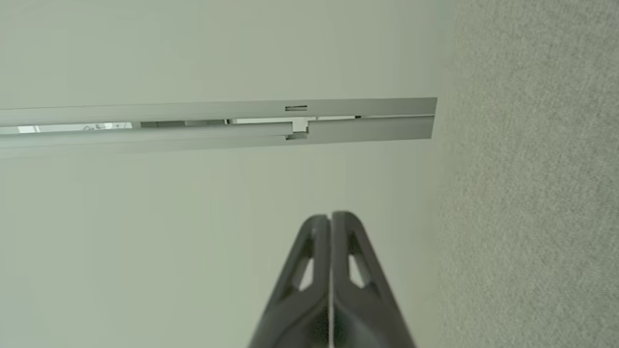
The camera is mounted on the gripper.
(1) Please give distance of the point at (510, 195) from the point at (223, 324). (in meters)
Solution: 0.850 m
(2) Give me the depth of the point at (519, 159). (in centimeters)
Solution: 25.0 cm
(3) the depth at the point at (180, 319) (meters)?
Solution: 0.983 m
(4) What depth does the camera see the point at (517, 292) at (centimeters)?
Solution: 25.2 cm
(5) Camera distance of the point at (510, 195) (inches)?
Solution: 10.2 in
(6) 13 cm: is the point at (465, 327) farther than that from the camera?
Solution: yep
